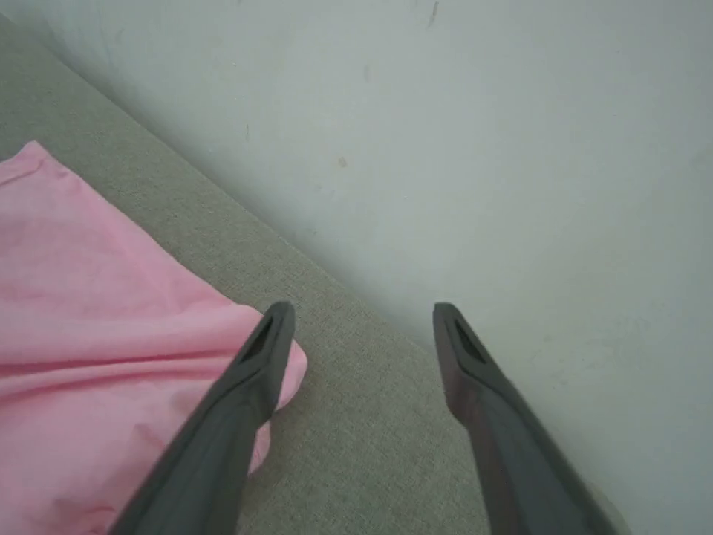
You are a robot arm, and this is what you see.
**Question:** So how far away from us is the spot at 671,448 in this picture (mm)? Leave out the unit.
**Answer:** 338

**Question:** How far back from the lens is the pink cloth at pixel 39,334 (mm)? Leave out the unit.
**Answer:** 215

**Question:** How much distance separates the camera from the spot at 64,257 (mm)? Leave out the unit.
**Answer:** 261

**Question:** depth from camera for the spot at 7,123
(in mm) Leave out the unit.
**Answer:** 315

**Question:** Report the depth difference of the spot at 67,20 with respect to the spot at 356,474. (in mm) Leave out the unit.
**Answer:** 257

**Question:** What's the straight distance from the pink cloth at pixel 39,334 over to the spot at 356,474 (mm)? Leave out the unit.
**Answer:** 214

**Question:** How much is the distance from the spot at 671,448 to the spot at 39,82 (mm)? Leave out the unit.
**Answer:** 731

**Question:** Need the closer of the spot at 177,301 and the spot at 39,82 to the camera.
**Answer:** spot at 177,301

